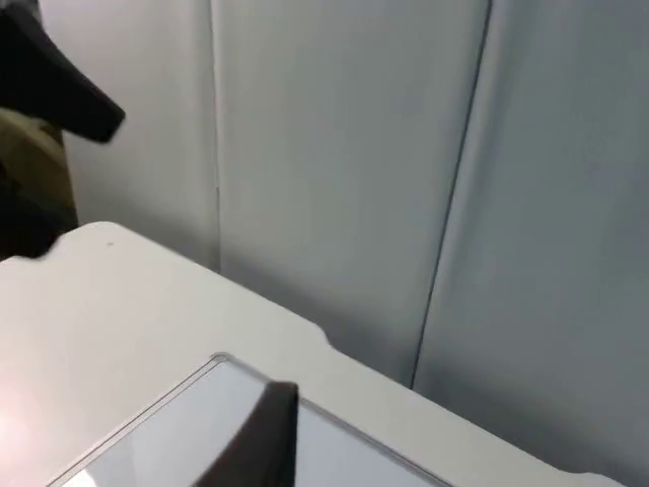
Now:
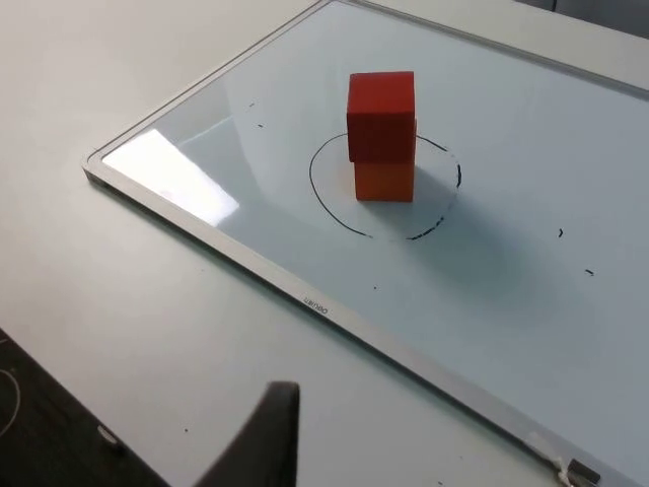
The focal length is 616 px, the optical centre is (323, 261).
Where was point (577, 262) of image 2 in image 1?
out of view
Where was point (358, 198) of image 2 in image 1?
out of view
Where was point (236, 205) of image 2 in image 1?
out of view
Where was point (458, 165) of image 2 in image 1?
out of view
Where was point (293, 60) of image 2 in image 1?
[174, 435]
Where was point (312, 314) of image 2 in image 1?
out of view
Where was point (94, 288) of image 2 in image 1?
out of view
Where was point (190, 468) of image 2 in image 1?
out of view
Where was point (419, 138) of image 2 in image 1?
out of view
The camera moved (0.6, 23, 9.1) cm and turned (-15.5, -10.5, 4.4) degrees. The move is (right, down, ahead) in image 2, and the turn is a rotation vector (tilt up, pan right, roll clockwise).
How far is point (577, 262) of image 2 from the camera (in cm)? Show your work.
In image 1: out of view, so can't triangulate
Estimated depth: about 47.5 cm
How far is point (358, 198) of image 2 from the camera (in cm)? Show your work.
In image 1: out of view, so can't triangulate
Estimated depth: about 53.2 cm
